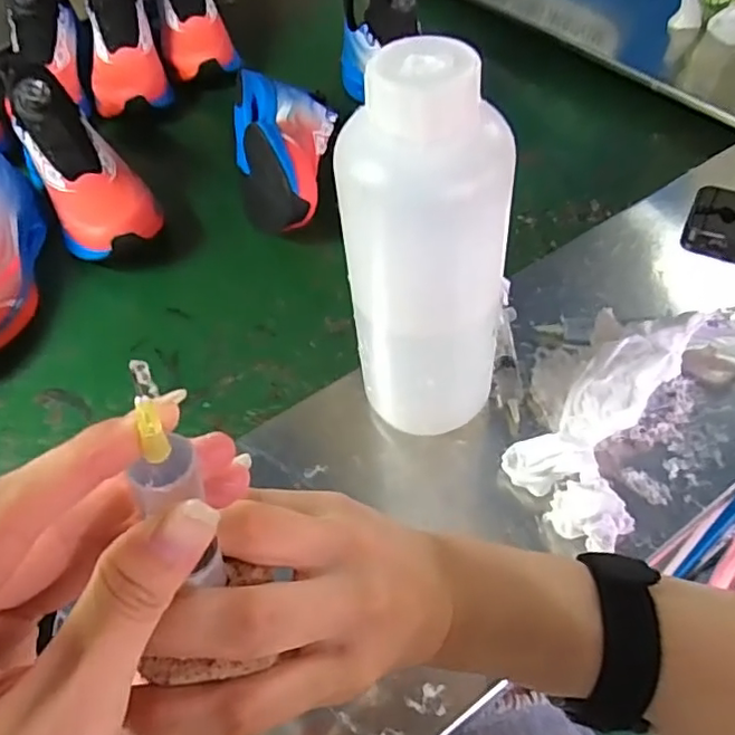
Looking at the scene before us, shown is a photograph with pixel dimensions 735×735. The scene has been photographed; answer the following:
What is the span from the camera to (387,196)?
0.323 m

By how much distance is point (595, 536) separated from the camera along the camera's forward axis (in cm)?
38.4

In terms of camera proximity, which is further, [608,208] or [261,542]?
[608,208]

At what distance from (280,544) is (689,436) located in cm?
35.0

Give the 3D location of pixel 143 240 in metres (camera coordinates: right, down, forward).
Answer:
(-0.225, -0.127, 0.646)

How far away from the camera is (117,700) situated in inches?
5.87

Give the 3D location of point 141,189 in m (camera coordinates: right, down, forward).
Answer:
(-0.227, -0.179, 0.646)

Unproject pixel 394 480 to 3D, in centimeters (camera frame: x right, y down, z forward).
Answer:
(1.9, 7.8, 44.4)

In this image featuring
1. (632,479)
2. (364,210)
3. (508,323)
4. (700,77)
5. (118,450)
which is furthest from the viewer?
(700,77)

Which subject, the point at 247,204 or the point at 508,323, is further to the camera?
the point at 247,204

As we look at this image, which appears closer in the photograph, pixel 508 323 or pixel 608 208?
pixel 508 323

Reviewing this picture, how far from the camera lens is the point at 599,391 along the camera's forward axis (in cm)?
43.1

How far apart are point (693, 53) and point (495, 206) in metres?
0.719

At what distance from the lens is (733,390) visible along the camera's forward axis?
0.464 meters

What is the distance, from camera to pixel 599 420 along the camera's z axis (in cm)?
42.5

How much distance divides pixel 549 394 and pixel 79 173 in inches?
19.25

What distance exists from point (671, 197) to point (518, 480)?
0.340 metres

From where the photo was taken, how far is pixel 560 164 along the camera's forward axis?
0.726 m

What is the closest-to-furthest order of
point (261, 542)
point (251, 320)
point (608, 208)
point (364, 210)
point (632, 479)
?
1. point (261, 542)
2. point (364, 210)
3. point (632, 479)
4. point (251, 320)
5. point (608, 208)

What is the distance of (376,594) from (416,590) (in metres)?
0.038

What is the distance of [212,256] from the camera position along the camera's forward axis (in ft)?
2.096

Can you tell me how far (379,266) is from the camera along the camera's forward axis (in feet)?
1.191

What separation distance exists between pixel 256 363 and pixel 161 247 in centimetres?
19.1
